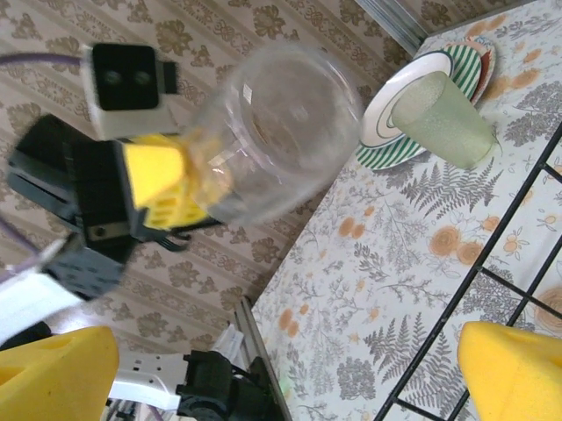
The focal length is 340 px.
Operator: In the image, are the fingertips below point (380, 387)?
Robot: no
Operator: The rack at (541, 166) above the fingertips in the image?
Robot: yes
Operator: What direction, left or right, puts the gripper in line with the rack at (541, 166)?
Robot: right
